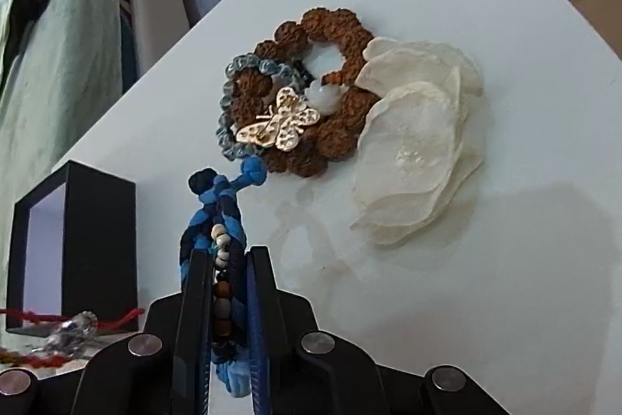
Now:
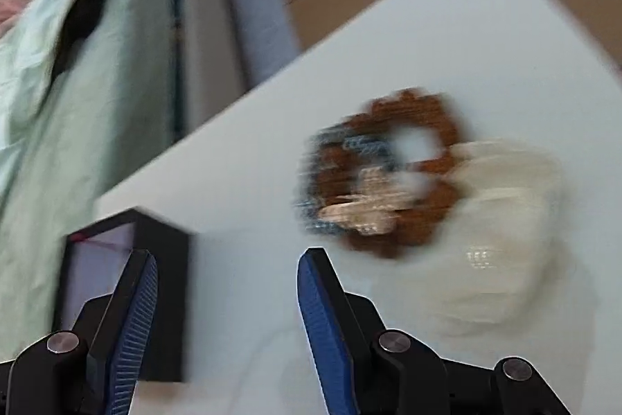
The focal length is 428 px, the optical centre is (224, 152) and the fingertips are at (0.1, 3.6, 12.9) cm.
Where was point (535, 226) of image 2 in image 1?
[448, 119]
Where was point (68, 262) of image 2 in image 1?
[23, 231]
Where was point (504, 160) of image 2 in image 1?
[407, 55]
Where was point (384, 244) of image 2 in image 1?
[301, 162]
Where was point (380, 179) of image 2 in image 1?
[294, 97]
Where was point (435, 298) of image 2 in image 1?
[353, 208]
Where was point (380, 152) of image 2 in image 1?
[291, 71]
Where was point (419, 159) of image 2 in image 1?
[327, 72]
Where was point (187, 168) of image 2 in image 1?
[126, 123]
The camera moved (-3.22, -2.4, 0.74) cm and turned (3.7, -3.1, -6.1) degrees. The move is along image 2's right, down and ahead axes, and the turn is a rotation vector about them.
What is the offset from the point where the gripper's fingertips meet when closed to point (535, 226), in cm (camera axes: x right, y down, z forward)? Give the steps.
Same point in image 1: (448, 119)
Lens distortion: too large to triangulate
Depth by eye ~ 15.0 cm
Right of the camera ~ 13.8 cm
Down from the camera ~ 3.3 cm
From the fingertips = (right, down, depth) - fingertips = (13.8, 3.3, 15.0) - (0.1, 3.6, 12.9) = (13.7, -0.3, 2.1) cm
Between the fingers? no
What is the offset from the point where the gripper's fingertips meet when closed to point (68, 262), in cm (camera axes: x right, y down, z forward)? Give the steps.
Same point in image 1: (23, 231)
Lens distortion: too large to triangulate
Depth by eye ~ 33.1 cm
Right of the camera ~ -12.9 cm
Down from the camera ~ 9.1 cm
From the fingertips = (right, down, depth) - fingertips = (-12.9, 9.1, 33.1) - (0.1, 3.6, 12.9) = (-13.0, 5.5, 20.2) cm
Between the fingers? no
